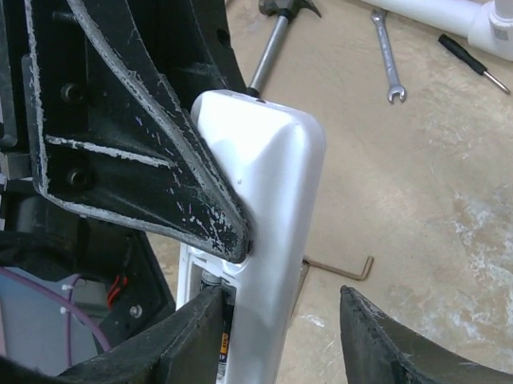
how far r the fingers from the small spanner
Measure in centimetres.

33.8 cm

